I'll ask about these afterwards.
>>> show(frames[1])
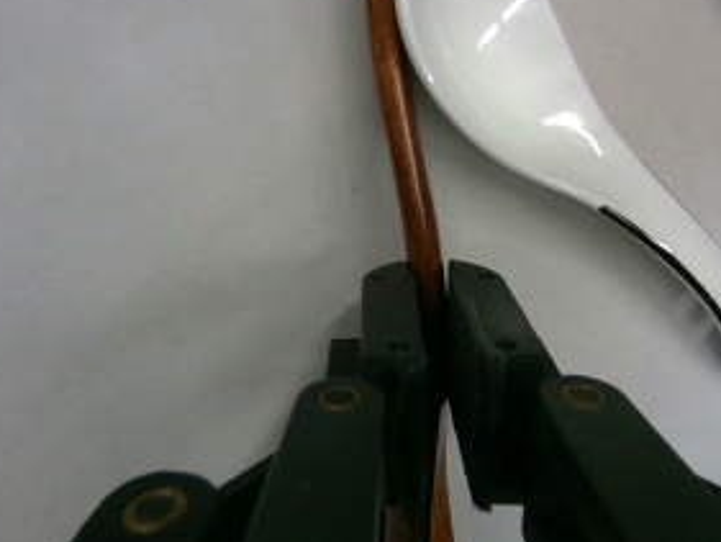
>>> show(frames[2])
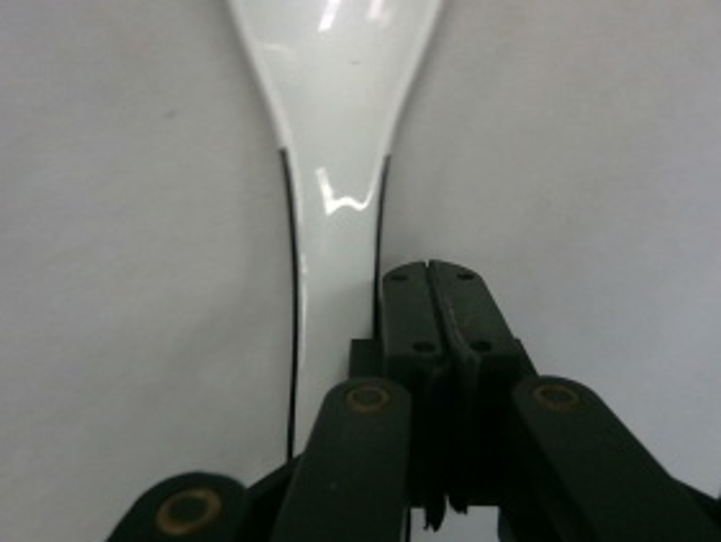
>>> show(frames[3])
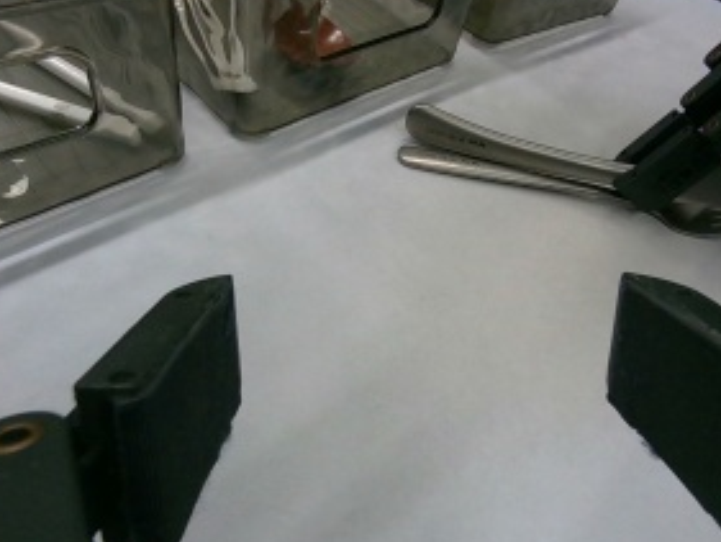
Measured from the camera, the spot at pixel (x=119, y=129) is twenty centimetres away.
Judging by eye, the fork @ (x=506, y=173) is twenty-six centimetres from the camera.
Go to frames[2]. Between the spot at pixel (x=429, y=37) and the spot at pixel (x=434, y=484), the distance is nine centimetres.
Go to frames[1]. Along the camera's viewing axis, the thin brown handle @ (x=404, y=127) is eleven centimetres out.
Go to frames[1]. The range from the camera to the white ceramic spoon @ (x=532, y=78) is twelve centimetres.
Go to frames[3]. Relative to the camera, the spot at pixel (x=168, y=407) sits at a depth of seven centimetres.
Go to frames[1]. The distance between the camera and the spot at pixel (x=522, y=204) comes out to thirteen centimetres.
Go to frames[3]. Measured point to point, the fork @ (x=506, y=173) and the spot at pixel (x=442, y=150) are three centimetres apart.
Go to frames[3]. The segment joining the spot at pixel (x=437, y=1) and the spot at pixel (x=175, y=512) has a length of twenty-seven centimetres.
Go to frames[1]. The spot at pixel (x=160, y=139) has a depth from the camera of eleven centimetres.
